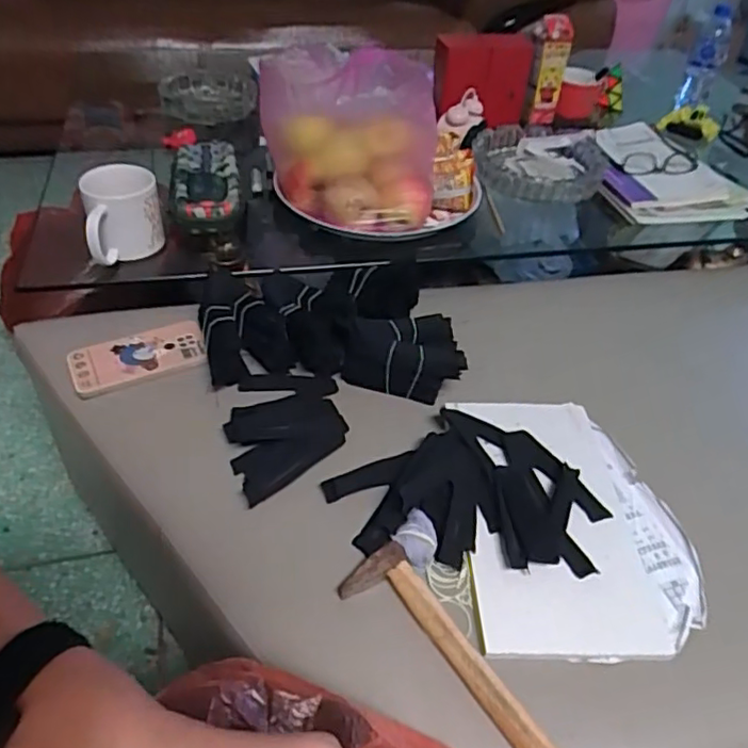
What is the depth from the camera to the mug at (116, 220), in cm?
81.2
